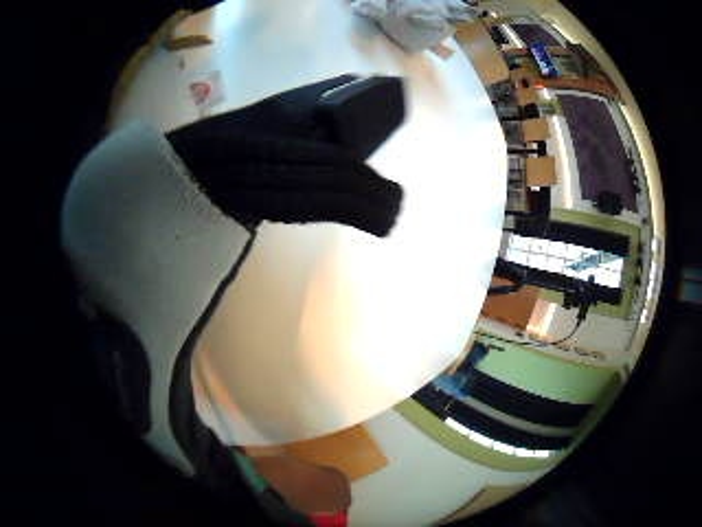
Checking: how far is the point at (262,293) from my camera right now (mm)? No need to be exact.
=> 91 mm.
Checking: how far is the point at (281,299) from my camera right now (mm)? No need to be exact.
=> 99 mm.
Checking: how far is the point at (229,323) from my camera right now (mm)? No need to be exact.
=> 82 mm.
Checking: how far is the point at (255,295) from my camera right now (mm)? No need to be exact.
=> 89 mm.
